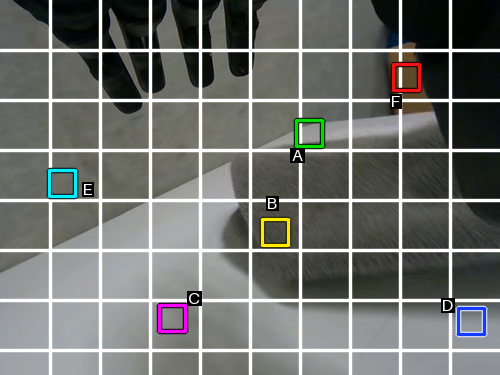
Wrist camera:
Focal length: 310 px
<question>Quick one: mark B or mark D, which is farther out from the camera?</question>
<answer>Checking mark D against mark B, the farther from the camera turns out to be mark B.</answer>
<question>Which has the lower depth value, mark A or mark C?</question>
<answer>When mark A and mark C are compared by distance to the camera, the closer is mark C.</answer>
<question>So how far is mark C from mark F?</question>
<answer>The 3D distance between mark C and mark F comes to 122.7 cm.</answer>
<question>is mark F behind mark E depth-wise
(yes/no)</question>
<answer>yes</answer>
